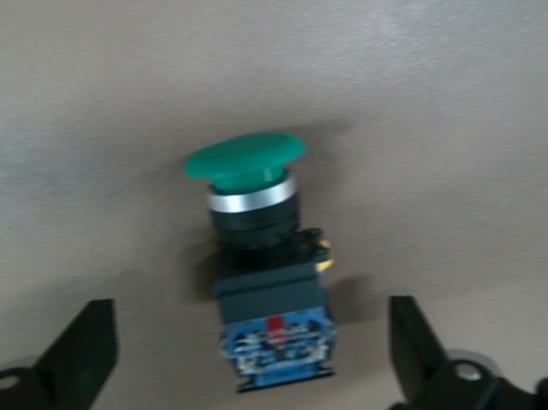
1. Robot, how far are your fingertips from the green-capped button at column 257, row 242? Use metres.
roughly 0.028 m
